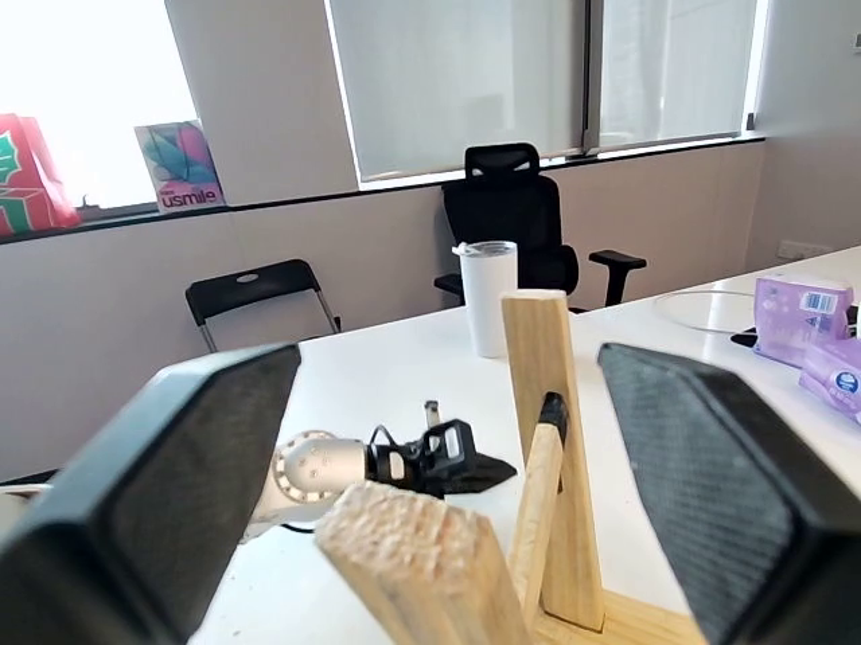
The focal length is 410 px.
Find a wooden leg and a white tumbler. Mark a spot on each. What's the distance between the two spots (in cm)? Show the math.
Wooden leg: pixel (423, 561), depth: about 8.8 cm
White tumbler: pixel (489, 262), depth: about 56.5 cm
Difference in the image plane: about 17.3 cm
Depth difference = 56.5 - 8.8 = 47.7 cm
Distance = sqrt(difference in the image plane^2 + depth difference^2) = sqrt(17.3^2 + 47.7^2) = 50.7 cm
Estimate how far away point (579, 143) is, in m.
1.835
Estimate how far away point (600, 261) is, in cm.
145.4
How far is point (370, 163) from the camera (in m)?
1.602
